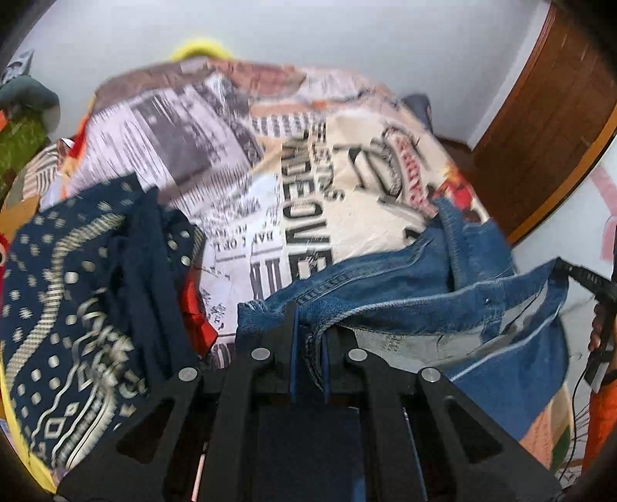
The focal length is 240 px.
### Quick check: how far is the surface at column 462, row 223 from the surface at column 195, row 124? [cm] Just the number.
35

### Please compute the straight-line distance between the surface at column 149, row 228 and the surface at column 127, row 114. [cm] Just the number.
21

### Can you tell how far the surface at column 270, row 103 is from the camera? [cm] Just the number.
34

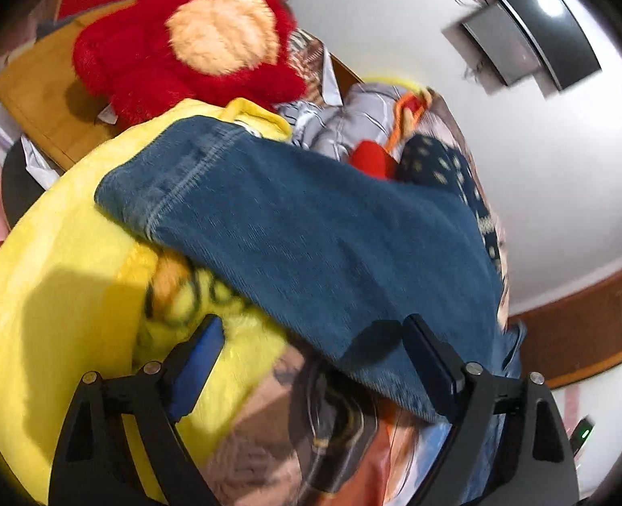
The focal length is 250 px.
### Quick check: how far is the surface at column 391, row 148 from the surface at column 408, row 264? [cm] Just the number.
24

### Please compute the straight-line distance between the surface at column 267, row 282 and the surface at column 250, row 213. [cm] Just the number.
3

### Can you tell how far the surface at column 250, row 213 is from the camera? [cm] Just the number.
10

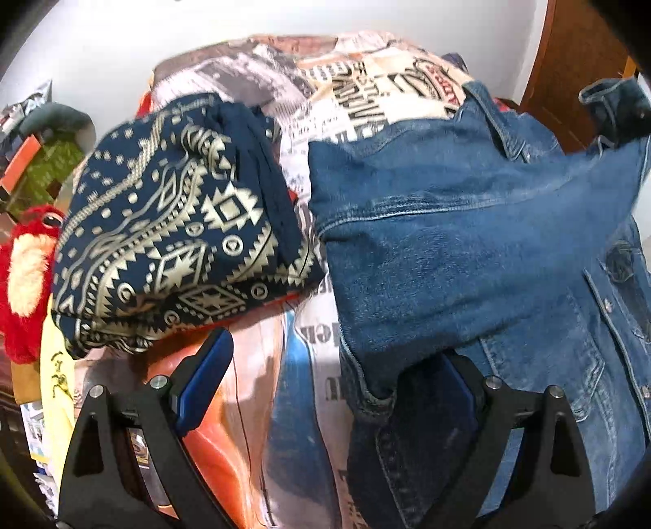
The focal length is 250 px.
### Quick check: how far is the surface at column 232, row 396 from the surface at column 156, row 322? [cm] Just the number.
8

### Please compute the straight-line distance between the surface at column 451, row 188 and the surface at column 459, row 99. [cm] Just the number.
32

### Can you tell how far the surface at column 285, row 55 is from the camera? [cm] Just the number.
36

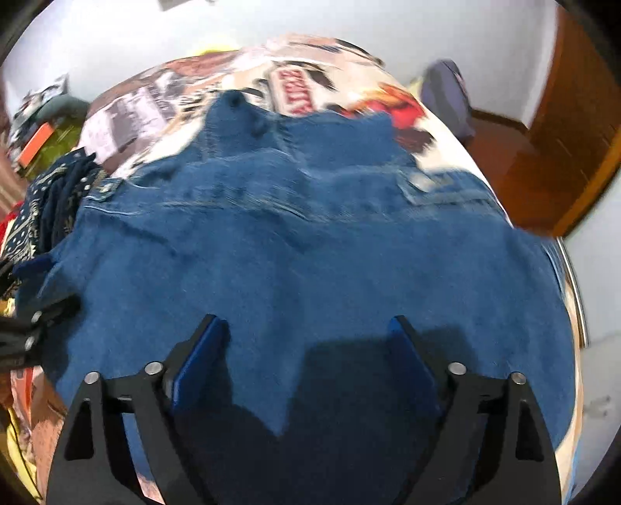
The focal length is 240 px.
### Quick check: how far is the surface at column 197, row 122 from the surface at column 306, row 434? [cm] Just the number.
34

### Please compute the straight-line distance between the surface at column 441, row 124 and the surface at column 258, row 284. [cm] Just the number.
37

### Can you tell how far the surface at column 258, row 284 is from the camera? [cm] Just the number.
13

